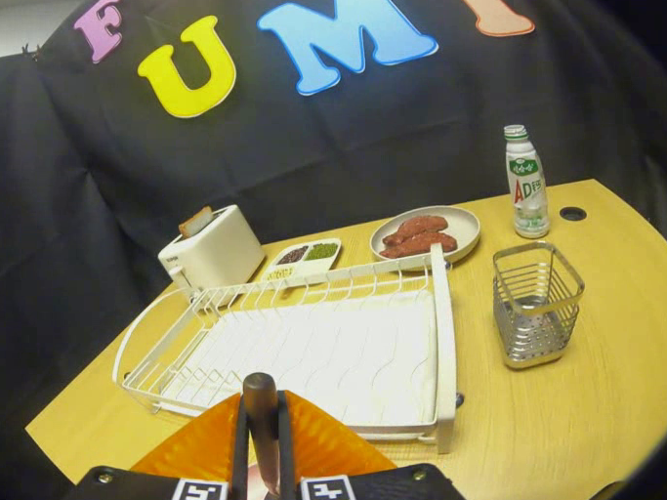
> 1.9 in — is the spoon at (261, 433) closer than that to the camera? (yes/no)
No.
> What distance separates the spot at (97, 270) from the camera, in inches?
33.8
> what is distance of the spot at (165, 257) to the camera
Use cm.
54.7
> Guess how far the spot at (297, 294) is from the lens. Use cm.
53.2
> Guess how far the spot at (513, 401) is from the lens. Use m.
0.214
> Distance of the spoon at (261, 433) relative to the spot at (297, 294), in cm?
42.4
